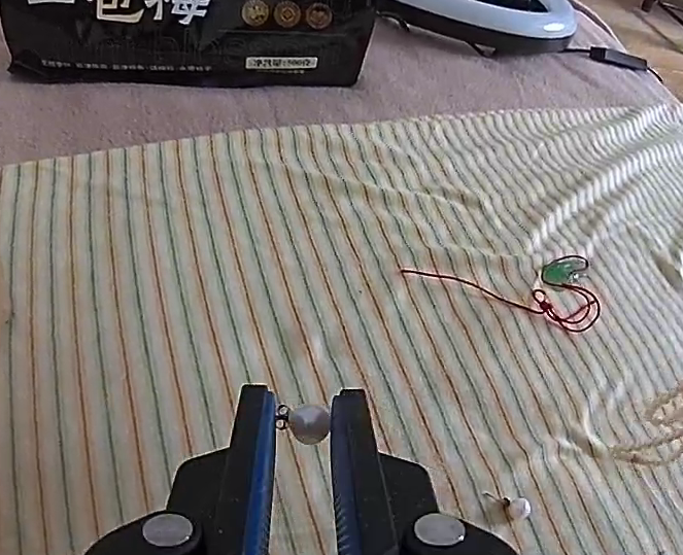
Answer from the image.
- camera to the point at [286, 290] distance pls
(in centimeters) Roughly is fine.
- Roughly 29 cm.
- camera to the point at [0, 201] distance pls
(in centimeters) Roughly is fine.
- Roughly 28 cm.
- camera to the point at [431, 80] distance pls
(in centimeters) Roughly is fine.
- Roughly 45 cm.
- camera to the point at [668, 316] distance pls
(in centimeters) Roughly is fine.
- Roughly 33 cm.
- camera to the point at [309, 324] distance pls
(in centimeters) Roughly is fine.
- Roughly 28 cm.
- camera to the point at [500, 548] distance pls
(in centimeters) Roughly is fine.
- Roughly 8 cm.
